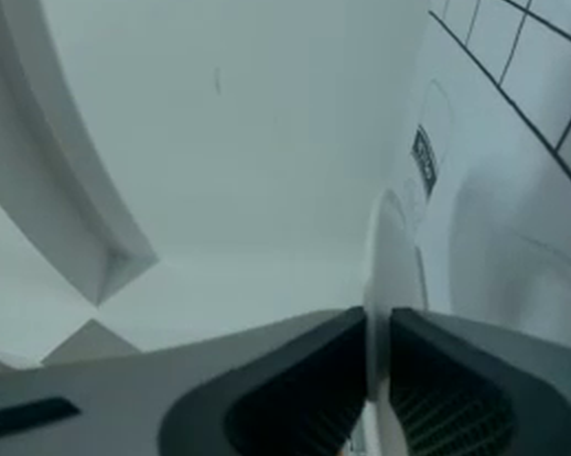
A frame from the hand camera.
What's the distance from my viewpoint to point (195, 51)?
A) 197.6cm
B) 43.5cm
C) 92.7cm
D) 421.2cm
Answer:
B
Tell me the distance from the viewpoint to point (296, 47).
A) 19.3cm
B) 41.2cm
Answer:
B
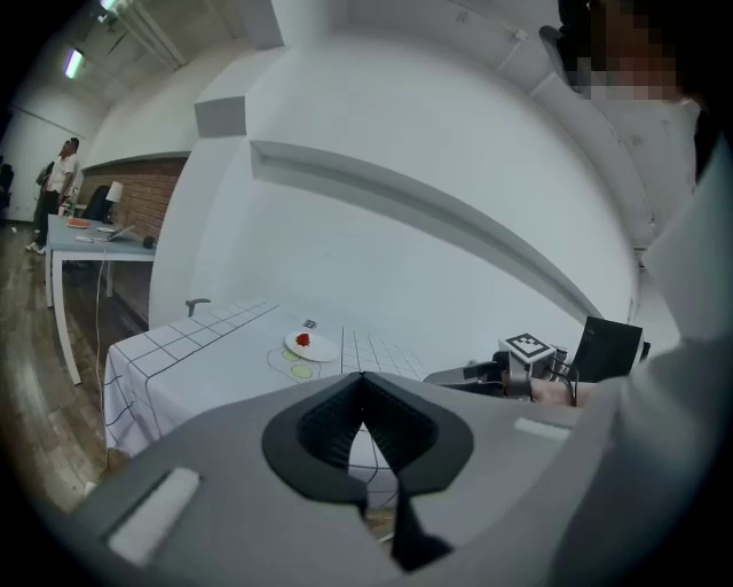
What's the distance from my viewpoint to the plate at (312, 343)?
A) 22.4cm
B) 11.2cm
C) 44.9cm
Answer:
C
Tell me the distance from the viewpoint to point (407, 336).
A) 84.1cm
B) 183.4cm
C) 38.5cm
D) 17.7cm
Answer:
A
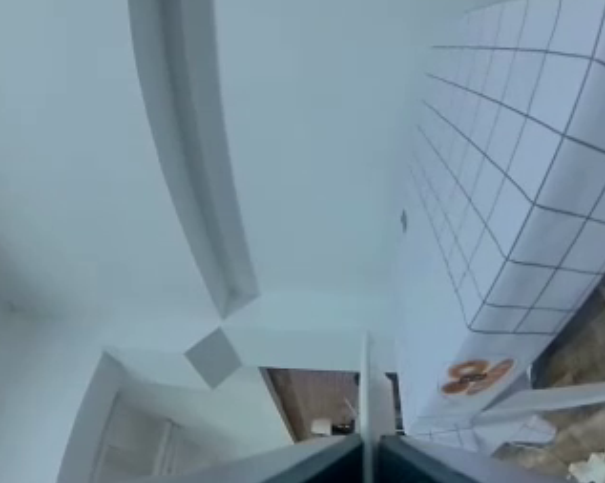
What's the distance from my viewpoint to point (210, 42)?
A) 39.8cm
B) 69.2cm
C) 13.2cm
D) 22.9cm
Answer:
B
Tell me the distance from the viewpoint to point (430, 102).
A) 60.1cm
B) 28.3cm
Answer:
A
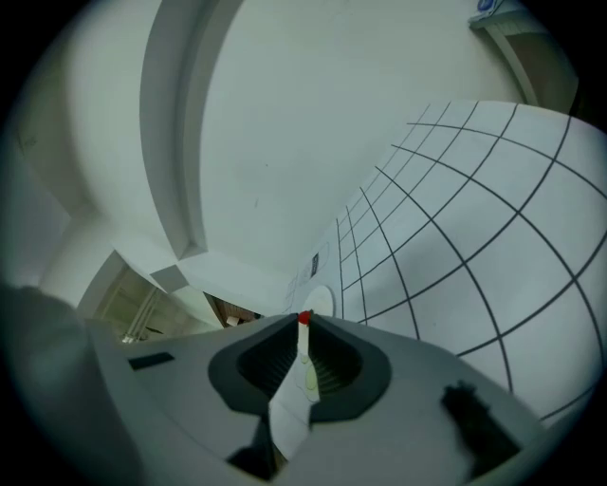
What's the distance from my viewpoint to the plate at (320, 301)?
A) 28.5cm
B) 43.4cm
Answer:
A
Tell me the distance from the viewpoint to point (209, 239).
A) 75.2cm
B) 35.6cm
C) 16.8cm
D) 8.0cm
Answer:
A
